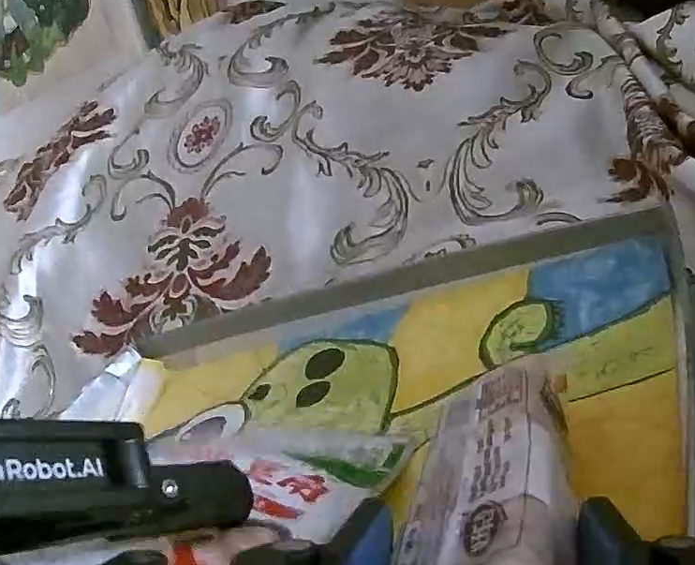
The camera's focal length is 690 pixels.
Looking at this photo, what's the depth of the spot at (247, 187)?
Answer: 0.521 m
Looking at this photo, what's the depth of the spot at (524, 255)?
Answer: 0.323 m
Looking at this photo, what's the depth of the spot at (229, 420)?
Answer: 0.358 m
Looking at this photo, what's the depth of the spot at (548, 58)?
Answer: 0.520 m
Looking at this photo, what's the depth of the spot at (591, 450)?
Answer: 0.212 m
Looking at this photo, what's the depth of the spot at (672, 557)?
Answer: 0.081 m
